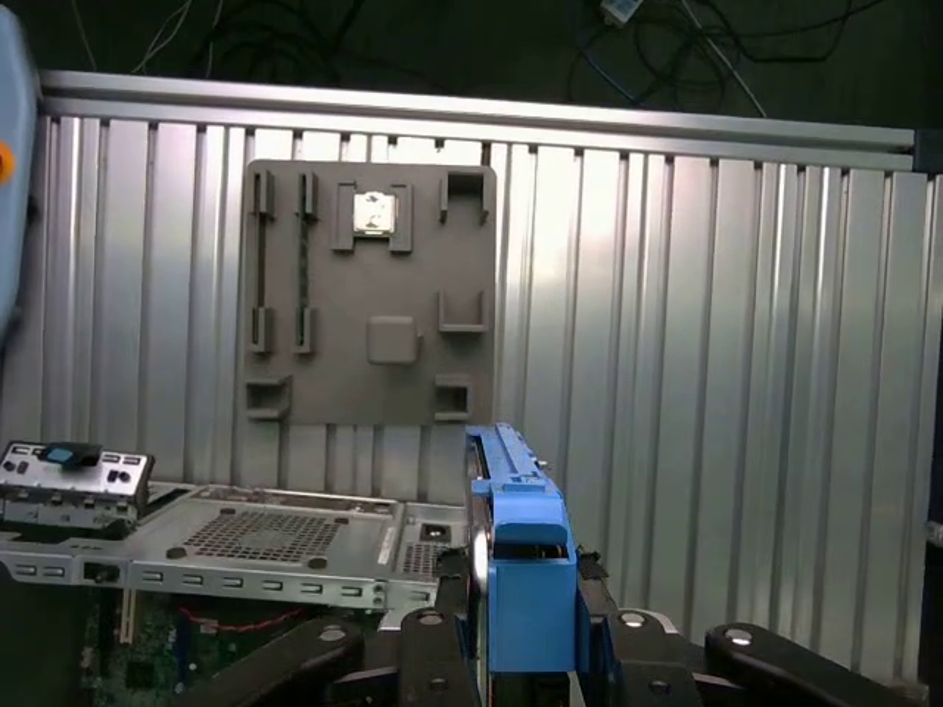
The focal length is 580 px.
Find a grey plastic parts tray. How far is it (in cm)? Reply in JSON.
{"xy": [369, 323], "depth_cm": 35.3}
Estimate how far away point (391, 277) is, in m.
0.49
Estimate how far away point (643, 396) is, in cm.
51.0
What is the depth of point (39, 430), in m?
0.48
